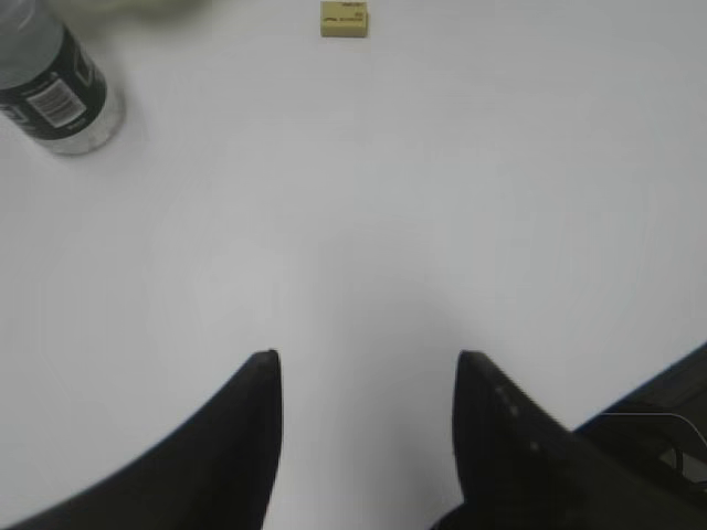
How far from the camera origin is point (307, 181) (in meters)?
0.35

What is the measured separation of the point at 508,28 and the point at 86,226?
12.18 inches

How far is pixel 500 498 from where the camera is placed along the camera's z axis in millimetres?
87

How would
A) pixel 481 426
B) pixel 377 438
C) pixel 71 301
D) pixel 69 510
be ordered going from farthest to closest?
pixel 71 301
pixel 377 438
pixel 481 426
pixel 69 510

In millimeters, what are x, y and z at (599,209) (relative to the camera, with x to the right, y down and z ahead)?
(151, -22, 336)

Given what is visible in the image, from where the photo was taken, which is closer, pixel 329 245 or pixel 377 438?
pixel 377 438

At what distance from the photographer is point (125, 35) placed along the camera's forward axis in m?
0.38

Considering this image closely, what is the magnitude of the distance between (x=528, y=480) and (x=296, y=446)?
0.797 feet

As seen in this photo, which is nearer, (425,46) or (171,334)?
(171,334)

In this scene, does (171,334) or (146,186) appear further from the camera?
(146,186)

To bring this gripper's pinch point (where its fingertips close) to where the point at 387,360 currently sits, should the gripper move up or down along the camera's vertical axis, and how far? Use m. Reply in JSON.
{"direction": "down", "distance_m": 0.034}

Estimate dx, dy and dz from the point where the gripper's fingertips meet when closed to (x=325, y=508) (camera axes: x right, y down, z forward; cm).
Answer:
(-1.7, 10.7, 16.8)

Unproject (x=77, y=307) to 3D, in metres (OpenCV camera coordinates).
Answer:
(-0.163, 0.037, 0.323)

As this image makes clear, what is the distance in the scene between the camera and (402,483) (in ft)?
0.95

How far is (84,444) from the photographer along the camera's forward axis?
0.30 m

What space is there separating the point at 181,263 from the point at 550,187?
0.23 meters

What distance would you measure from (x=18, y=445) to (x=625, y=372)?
338mm

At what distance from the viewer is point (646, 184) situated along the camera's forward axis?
0.34m

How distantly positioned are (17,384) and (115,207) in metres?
0.12

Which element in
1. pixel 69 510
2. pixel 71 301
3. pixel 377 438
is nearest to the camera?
pixel 69 510

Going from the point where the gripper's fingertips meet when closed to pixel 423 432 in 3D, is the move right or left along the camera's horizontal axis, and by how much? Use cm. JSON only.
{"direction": "right", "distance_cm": 3.6}

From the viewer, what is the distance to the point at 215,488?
72 mm

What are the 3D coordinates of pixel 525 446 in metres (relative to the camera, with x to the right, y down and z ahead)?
(0.025, 0.030, 0.081)

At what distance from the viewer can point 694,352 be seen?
31.1cm

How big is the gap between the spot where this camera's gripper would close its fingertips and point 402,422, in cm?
19.3

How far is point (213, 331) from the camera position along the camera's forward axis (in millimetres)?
317

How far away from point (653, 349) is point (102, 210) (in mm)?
338
